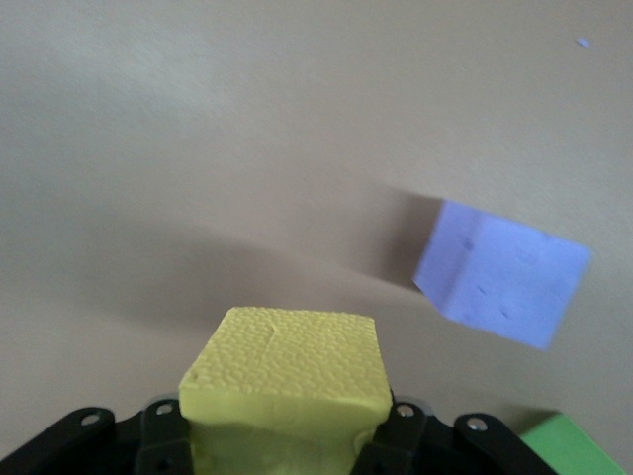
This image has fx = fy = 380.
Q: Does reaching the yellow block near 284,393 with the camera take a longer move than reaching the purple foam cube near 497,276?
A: no
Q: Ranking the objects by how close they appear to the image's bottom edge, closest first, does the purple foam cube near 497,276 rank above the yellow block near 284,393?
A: no
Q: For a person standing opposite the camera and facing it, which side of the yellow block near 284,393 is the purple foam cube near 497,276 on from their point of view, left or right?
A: left
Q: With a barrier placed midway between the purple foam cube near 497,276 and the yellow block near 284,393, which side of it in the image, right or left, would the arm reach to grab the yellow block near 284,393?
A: left
